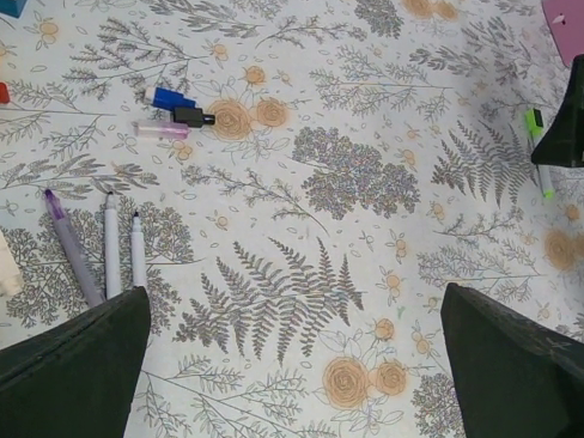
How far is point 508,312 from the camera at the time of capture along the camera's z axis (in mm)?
116

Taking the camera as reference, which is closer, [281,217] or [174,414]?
[174,414]

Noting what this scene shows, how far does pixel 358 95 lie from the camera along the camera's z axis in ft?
1.657

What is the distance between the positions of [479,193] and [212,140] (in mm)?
273

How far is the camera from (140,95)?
422 millimetres

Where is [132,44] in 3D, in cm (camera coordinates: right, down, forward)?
(-13.3, -14.5, 43.6)

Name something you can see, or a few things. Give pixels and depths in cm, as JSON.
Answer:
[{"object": "pale pink cap", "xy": [162, 128], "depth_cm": 40.9}, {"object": "black cap", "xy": [196, 117], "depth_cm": 42.0}]

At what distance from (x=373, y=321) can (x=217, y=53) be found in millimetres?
271

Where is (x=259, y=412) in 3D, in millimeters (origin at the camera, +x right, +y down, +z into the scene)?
(-24, 140, 368)

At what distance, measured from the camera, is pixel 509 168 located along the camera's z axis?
21.49 inches

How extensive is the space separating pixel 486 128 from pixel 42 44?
0.433 metres

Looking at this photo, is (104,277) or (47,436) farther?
(104,277)

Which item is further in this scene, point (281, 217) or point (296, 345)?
point (281, 217)

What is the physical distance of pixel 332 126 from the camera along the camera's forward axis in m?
0.481

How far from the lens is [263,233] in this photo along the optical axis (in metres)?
0.418

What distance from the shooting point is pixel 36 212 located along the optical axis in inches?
14.25

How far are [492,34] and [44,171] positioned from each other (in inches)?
20.40

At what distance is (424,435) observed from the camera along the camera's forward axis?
406 millimetres
